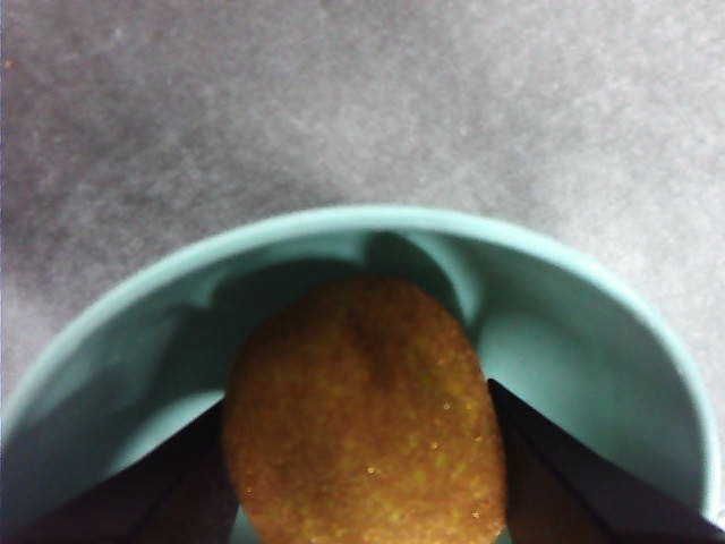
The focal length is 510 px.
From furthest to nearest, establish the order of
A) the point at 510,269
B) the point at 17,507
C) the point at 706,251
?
the point at 706,251, the point at 510,269, the point at 17,507

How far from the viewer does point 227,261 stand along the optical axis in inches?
3.73

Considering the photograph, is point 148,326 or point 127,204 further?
point 127,204

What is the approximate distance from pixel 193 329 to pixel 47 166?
0.052 meters

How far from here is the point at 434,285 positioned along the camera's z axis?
0.384 ft

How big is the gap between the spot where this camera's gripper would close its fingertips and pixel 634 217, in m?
0.081

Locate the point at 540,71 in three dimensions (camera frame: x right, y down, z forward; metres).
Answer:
(0.039, -0.046, 0.119)

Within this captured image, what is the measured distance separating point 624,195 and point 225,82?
10.0 centimetres

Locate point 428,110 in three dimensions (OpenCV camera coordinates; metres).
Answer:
(0.013, -0.038, 0.119)

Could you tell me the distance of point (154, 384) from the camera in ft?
0.328

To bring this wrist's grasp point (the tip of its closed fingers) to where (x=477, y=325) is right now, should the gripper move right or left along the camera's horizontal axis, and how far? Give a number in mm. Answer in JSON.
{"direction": "right", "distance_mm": 24}

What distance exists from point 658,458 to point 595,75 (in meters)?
0.085

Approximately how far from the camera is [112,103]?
0.366 feet

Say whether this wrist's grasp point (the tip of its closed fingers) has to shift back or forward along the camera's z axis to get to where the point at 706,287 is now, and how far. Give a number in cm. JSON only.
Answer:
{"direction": "forward", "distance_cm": 1.8}

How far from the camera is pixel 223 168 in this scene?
11.8cm

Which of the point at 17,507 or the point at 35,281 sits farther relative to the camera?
the point at 35,281

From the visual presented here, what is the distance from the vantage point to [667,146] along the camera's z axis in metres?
0.128

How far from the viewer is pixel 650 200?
0.132 m

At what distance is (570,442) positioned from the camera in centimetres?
9.1

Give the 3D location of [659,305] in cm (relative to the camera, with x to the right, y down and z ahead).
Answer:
(7.9, 0.9, 14.1)

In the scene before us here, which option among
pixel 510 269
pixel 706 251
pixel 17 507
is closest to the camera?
pixel 17 507

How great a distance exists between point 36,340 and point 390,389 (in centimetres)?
9.2

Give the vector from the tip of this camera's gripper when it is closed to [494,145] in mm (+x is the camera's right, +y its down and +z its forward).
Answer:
(29, -60, 0)

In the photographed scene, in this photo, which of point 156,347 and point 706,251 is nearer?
point 156,347

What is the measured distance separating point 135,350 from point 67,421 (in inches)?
0.58

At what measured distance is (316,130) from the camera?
118 millimetres

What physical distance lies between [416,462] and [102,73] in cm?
10.1
